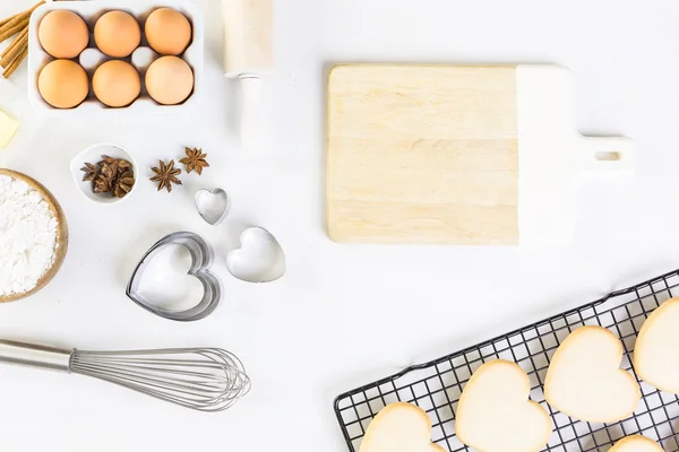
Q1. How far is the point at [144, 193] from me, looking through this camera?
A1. 35.3 in

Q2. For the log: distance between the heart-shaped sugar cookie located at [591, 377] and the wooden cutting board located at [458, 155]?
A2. 9.2 in

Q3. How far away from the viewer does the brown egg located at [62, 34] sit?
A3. 31.6 in

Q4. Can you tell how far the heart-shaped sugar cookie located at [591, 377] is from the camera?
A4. 34.2 in

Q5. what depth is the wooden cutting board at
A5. 34.9 in

